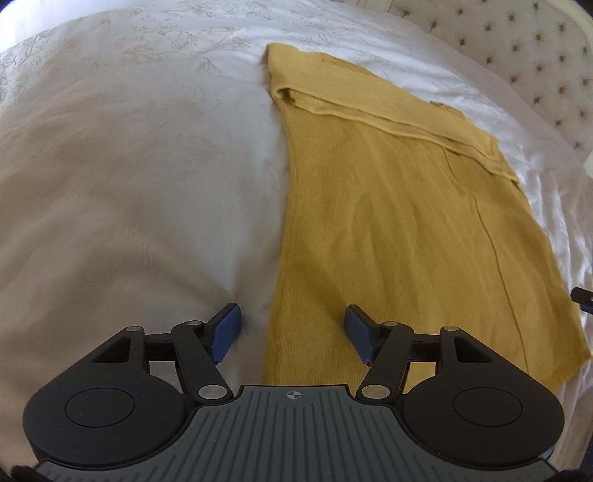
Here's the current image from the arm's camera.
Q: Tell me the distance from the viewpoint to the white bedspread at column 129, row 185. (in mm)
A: Approx. 162 millimeters.
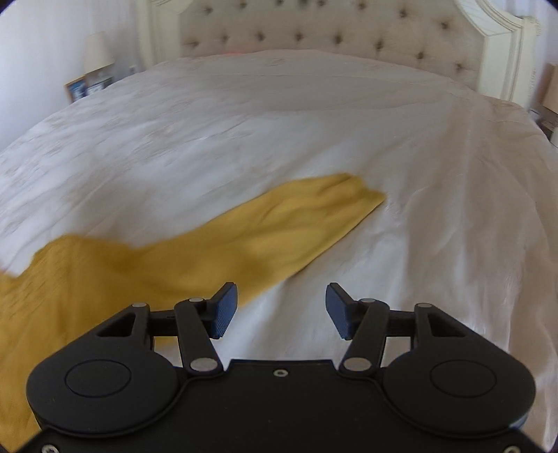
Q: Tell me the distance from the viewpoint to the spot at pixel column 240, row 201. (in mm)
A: Approx. 281 millimeters.
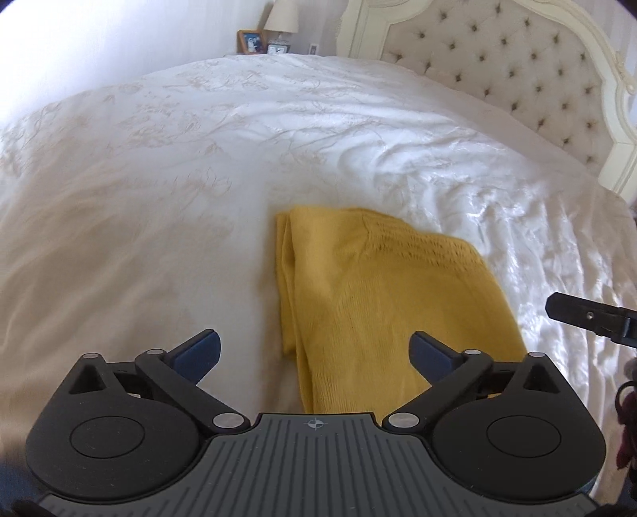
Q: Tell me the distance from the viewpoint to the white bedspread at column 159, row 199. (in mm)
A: Approx. 270 millimeters.
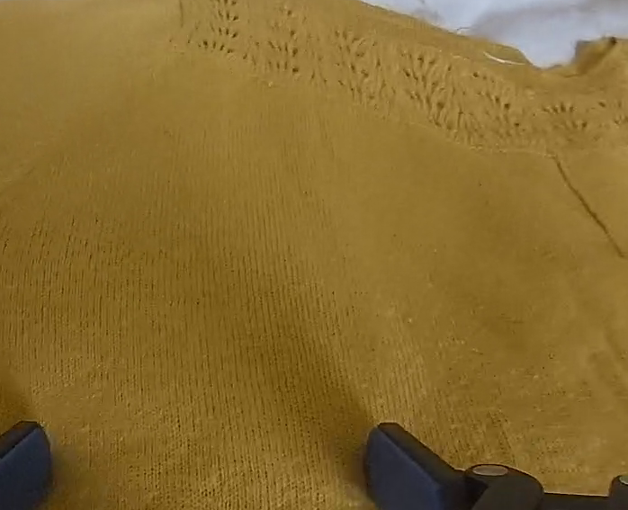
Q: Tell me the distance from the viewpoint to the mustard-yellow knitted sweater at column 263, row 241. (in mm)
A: Approx. 187 millimeters.
